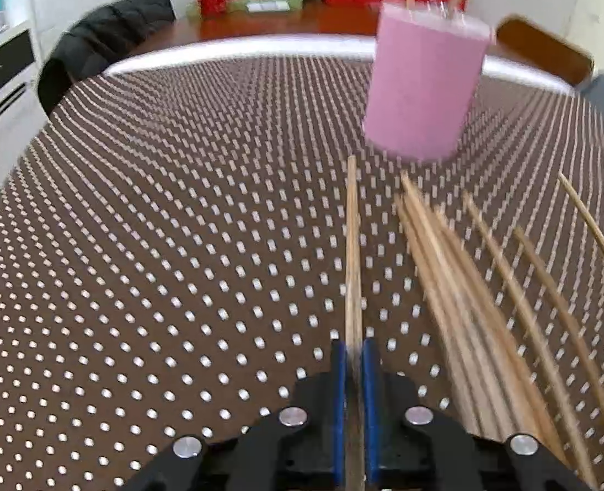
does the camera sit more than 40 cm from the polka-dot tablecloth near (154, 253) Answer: no
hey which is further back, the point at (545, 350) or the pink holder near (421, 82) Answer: the pink holder near (421, 82)
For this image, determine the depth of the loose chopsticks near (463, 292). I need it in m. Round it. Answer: 0.17 m
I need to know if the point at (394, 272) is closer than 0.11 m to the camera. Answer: no
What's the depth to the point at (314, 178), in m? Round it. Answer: 0.23 m
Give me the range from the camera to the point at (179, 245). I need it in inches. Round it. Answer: 8 in
